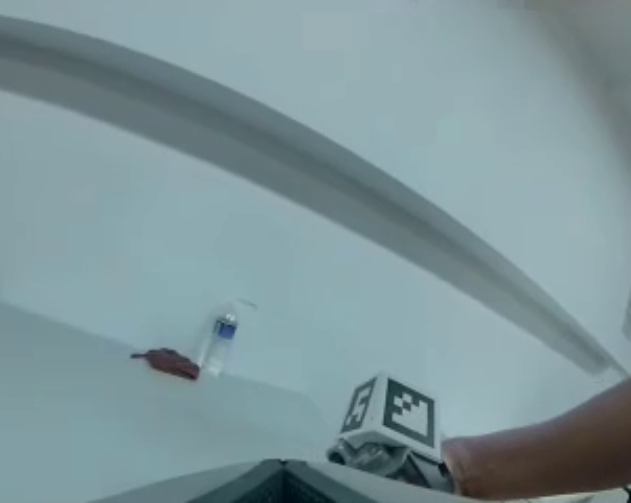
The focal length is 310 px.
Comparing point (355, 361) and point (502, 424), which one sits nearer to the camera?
point (355, 361)

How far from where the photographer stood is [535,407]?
1.344 metres

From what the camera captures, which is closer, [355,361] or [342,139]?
[342,139]

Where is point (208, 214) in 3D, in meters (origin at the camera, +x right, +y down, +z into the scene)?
(-0.262, -0.097, 0.764)

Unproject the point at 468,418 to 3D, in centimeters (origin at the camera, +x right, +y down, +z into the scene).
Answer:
(65.5, 66.1, 114.9)

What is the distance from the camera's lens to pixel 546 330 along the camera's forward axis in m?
1.296

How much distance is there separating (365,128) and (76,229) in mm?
746

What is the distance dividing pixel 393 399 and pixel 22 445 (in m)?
0.449

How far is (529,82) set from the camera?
1073 mm

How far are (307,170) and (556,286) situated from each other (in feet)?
3.552

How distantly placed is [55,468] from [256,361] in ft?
1.957

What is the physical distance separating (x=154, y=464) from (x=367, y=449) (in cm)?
34.0

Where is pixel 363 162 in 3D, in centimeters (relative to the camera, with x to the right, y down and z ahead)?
(11.8, -21.8, 78.1)

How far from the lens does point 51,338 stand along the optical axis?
53.8cm

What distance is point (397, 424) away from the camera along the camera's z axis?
0.228m

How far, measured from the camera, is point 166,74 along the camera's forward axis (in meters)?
0.634

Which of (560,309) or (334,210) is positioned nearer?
(334,210)

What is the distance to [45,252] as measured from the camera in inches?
24.15

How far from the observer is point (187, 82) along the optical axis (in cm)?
65.3

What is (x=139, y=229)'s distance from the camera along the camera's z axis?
0.703 m

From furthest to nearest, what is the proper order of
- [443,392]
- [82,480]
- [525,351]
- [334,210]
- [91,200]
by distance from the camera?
[525,351] → [443,392] → [334,210] → [91,200] → [82,480]

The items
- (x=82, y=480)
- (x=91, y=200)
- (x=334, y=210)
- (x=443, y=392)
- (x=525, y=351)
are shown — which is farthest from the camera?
(x=525, y=351)

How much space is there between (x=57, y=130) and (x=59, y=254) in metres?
0.309
